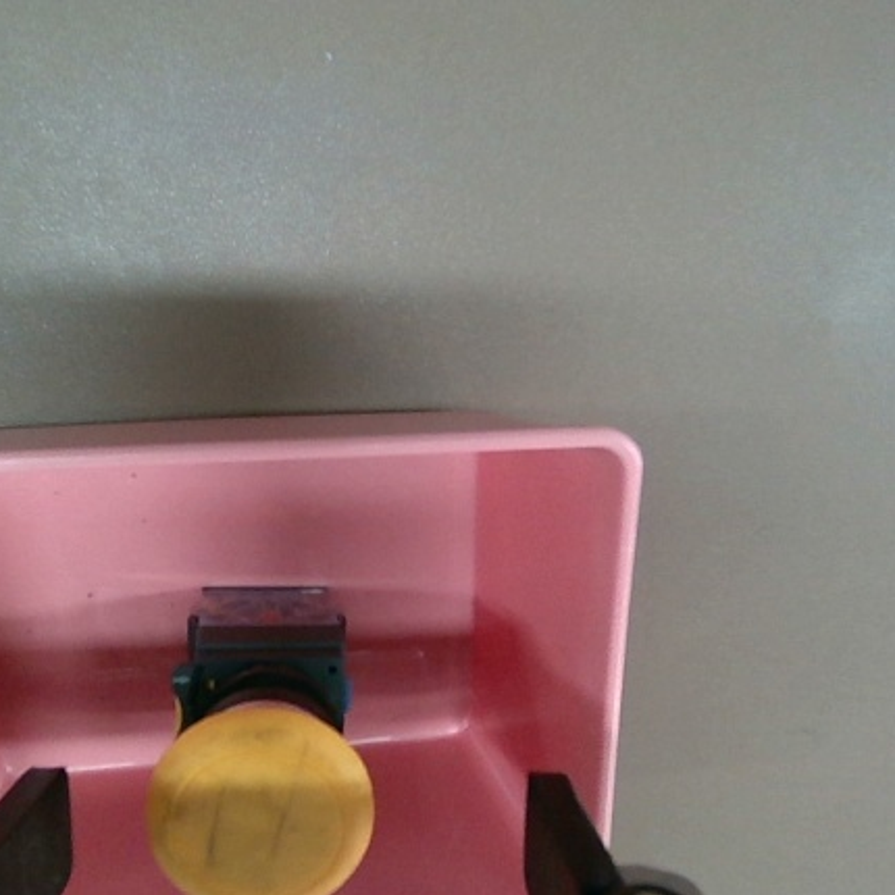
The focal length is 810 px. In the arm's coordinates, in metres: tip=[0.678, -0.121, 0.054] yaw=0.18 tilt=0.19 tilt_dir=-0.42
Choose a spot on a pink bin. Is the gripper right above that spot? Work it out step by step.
Pink bin: pixel (583, 604)
Going straight down, the gripper lands at: (306, 795)
Offset right in the picture: about 0.057 m
Offset up in the picture: about 0.037 m
Picture right, in the arm's axes = (cos(yaw), sin(yaw)) = (cos(0.18), sin(0.18)) = (0.984, 0.179)
Picture up, in the arm's axes = (-sin(yaw), cos(yaw)) = (-0.179, 0.984)
Move = offset right * picture right + offset up * picture up = 0.057 * (0.984, 0.179) + 0.037 * (-0.179, 0.984) = (0.049, 0.047) m
New position = tip + move = (0.678, -0.121) + (0.049, 0.047) = (0.727, -0.074) m
Distance to move = sqrt(0.049^2 + 0.047^2) = 0.068 m
Lined up (within 0.02 m)? 0.068 >= 0.02, so no
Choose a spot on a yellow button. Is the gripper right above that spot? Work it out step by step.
Yellow button: pixel (261, 816)
Going straight down, the gripper lands at: (306, 795)
Offset right in the picture: about -0.010 m
Offset up in the picture: about 0.014 m (as if seen from straight overhead; perspective puts the point's pixel below the landing spot)
Picture right, in the arm's axes = (cos(yaw), sin(yaw)) = (cos(0.18), sin(0.18)) = (0.984, 0.179)
Picture up, in the arm's axes = (-sin(yaw), cos(yaw)) = (-0.179, 0.984)
Move = offset right * picture right + offset up * picture up = -0.010 * (0.984, 0.179) + 0.014 * (-0.179, 0.984) = (-0.012, 0.012) m
New position = tip + move = (0.678, -0.121) + (-0.012, 0.012) = (0.666, -0.109) m
Distance to move = sqrt((-0.012)^2 + 0.012^2) = 0.017 m
Lined up (within 0.02 m)? 0.017 < 0.02, so yes
